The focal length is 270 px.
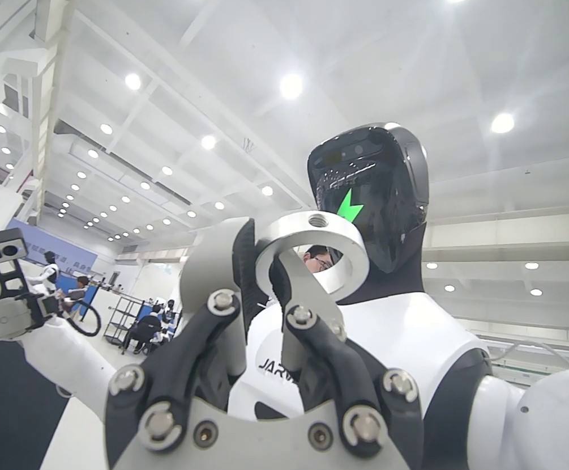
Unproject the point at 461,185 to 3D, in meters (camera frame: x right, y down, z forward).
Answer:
(3.266, -0.910, 5.194)

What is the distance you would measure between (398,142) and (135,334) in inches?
235.06

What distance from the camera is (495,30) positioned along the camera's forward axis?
11.206ft

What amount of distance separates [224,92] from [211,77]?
12.05 inches

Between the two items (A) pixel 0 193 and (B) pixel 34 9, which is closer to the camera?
(B) pixel 34 9

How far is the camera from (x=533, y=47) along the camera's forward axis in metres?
3.424

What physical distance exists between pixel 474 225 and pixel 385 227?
645.3cm

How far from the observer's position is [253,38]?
13.146 ft

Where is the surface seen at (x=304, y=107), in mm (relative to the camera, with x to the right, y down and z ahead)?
(348, -2187, 4735)

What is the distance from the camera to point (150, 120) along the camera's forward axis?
539.5cm

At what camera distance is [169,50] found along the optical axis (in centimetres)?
430.9

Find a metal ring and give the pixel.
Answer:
(319,225)

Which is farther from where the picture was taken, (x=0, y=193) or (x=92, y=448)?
(x=0, y=193)

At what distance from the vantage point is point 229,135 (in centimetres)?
531.2

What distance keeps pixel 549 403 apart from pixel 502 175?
234.02 inches

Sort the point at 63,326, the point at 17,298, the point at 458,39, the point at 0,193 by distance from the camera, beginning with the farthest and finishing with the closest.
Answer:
the point at 0,193
the point at 458,39
the point at 63,326
the point at 17,298

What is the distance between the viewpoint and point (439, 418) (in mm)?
225

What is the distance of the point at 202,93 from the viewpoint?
474.9 centimetres
